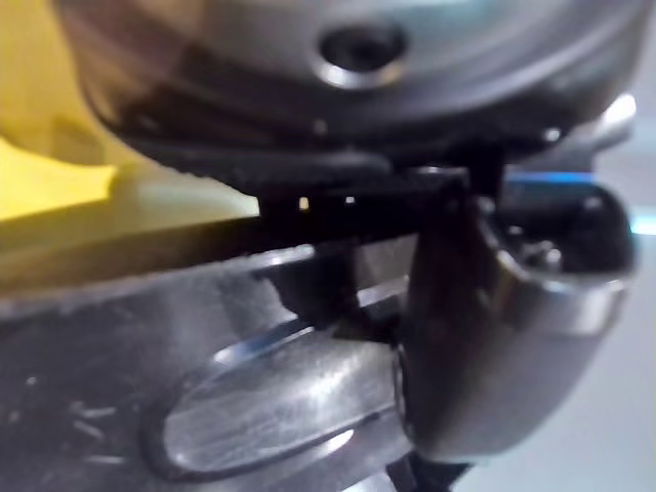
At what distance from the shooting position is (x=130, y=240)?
3.10 inches

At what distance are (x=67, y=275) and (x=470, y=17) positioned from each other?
0.09 meters

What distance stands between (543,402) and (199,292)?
7.8 centimetres

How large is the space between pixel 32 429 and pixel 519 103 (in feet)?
0.40

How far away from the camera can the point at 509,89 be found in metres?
0.05

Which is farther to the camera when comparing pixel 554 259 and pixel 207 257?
pixel 207 257

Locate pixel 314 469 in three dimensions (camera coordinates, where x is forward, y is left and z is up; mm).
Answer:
(104, 9, -70)

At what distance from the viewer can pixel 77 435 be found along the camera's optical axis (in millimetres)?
75

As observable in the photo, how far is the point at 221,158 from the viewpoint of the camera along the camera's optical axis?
5.8cm

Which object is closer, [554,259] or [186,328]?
[554,259]

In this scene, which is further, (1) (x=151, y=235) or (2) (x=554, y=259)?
(1) (x=151, y=235)

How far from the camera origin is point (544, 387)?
58mm

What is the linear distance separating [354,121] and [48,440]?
0.10m

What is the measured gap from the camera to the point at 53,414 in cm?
7.2

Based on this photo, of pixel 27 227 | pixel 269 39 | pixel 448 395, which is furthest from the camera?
pixel 27 227

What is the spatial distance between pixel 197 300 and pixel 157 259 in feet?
0.04

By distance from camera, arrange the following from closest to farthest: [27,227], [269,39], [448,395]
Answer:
[269,39], [448,395], [27,227]

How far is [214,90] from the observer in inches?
1.82

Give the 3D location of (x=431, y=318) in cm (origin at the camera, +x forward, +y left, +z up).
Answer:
(6.6, -1.9, -1.2)

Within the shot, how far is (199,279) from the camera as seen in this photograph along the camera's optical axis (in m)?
0.07

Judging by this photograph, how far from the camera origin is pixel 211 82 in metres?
0.04

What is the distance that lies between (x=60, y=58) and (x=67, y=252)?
6.1 cm

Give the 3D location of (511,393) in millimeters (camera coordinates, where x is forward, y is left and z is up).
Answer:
(60, -33, -26)
